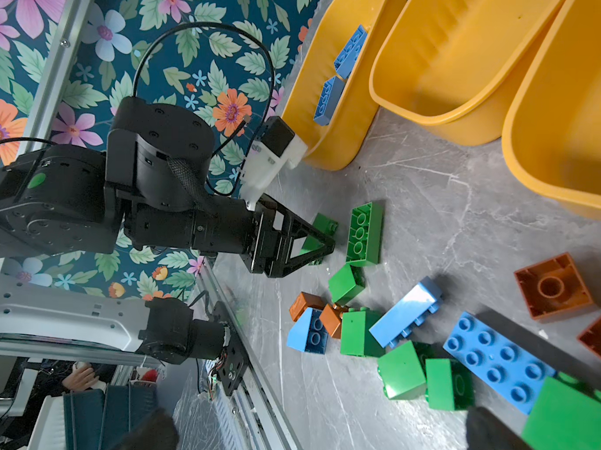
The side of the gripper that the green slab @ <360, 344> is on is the right.
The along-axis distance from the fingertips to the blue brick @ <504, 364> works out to 0.08m.
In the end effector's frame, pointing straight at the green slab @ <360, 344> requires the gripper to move down.
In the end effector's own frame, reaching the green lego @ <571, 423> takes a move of 0.13m right, 0.06m down and 0.04m forward.
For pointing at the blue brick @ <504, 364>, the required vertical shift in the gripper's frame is down.
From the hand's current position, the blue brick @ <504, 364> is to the right.
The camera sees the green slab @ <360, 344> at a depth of 0.27m.
